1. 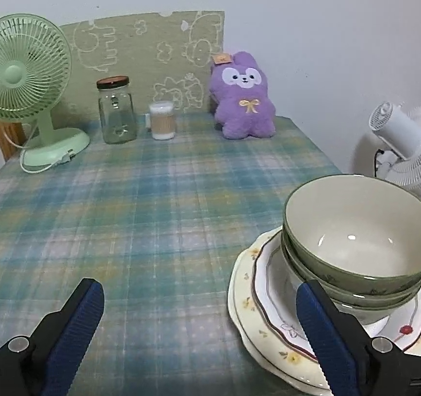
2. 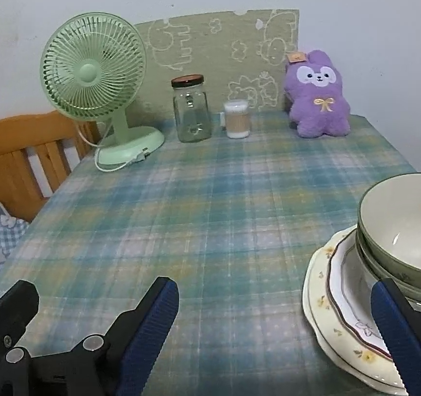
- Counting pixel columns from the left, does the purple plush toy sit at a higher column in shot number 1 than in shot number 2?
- no
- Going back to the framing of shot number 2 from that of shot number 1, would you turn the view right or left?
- left
